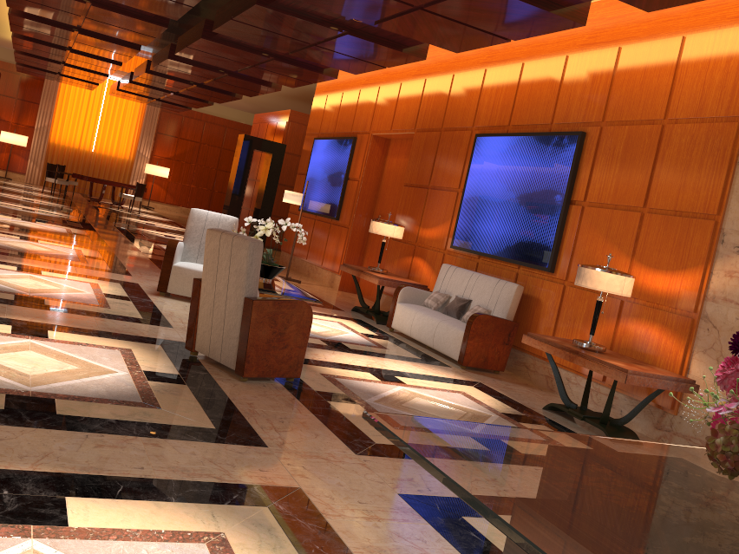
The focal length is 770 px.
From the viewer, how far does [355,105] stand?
13.3 meters

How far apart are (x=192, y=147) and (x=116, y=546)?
26.1 meters

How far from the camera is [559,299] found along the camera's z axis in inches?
303

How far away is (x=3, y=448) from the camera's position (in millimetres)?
3181

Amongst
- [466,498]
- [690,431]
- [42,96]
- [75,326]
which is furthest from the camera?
[42,96]

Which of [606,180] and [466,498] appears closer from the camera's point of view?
[466,498]

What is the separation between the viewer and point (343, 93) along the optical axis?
1391 cm

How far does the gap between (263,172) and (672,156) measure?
11.8 meters

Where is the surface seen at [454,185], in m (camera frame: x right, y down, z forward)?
(1.10, -1.18, 9.85)

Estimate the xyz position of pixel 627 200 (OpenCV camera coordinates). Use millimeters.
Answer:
(2356, -700, 7065)

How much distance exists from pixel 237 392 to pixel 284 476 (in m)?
1.38

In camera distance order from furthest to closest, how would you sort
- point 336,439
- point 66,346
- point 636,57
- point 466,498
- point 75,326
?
point 636,57
point 75,326
point 66,346
point 336,439
point 466,498

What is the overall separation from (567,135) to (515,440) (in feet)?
20.6

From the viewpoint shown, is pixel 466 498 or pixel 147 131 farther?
pixel 147 131

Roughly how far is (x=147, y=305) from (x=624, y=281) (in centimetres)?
429

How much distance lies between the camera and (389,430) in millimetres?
1964

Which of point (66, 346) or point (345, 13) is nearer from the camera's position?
point (66, 346)

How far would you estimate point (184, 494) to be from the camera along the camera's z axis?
315 centimetres

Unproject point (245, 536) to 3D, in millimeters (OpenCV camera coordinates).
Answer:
(-465, 966, 2904)

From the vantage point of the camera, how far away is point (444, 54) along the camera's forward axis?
10.7 metres

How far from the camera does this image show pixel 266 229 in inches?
277

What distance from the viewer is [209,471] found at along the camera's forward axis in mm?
3465

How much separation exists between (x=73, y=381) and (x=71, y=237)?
808cm
